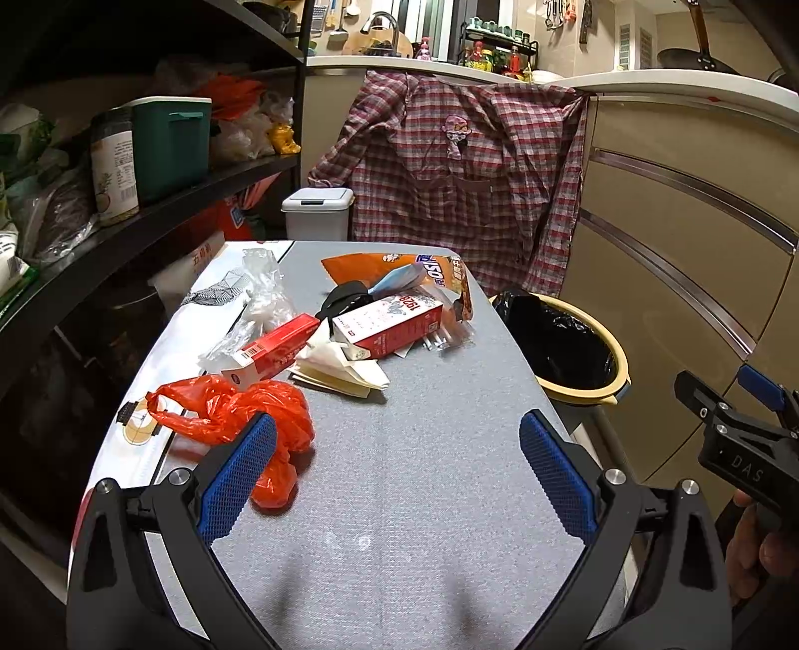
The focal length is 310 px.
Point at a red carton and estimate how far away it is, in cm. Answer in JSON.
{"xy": [270, 353], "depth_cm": 28.3}
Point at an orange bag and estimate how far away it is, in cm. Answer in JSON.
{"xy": [223, 409], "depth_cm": 20.4}
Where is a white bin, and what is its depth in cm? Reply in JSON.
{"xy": [317, 213], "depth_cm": 79.1}
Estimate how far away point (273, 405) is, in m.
0.192
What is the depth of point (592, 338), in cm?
50.3
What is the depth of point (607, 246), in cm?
56.7
